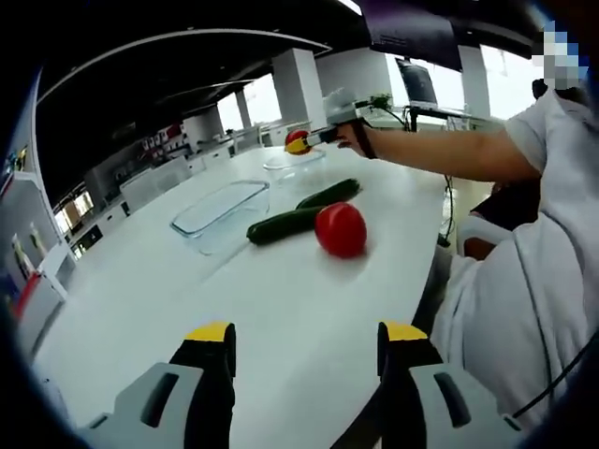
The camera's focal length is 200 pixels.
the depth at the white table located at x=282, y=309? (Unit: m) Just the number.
0.202
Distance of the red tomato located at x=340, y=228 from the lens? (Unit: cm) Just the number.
22.9
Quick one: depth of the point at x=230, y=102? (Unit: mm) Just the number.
5366
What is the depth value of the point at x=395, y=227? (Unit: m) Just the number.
0.279
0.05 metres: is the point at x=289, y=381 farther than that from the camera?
yes
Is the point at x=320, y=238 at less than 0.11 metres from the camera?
no
